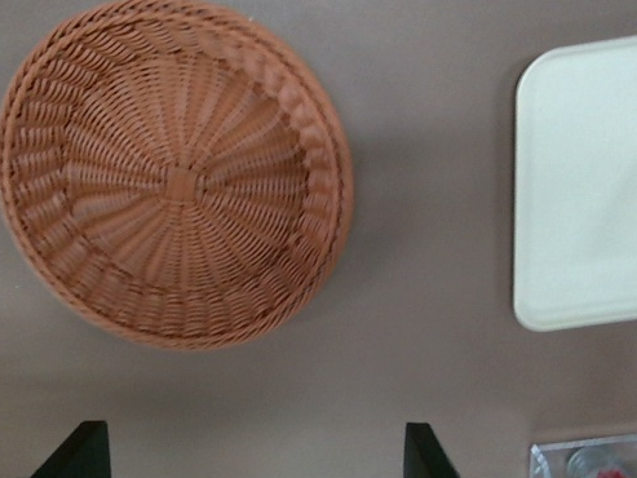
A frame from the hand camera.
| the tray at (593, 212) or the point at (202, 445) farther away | The point at (202, 445). |
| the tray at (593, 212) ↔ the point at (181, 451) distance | 19.9 inches. |
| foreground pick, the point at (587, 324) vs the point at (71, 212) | The point at (71, 212). |
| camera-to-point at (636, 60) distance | 17.4 inches. |
